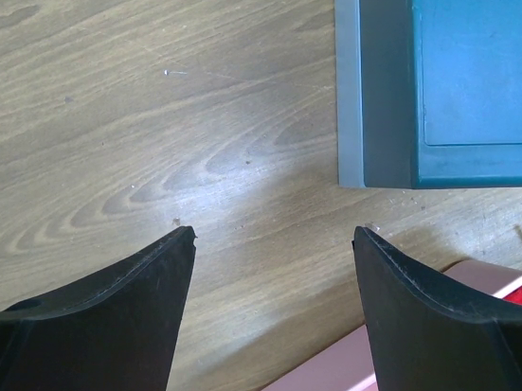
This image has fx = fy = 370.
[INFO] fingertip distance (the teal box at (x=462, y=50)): 0.098 meters.
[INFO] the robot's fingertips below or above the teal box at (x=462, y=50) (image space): Below.
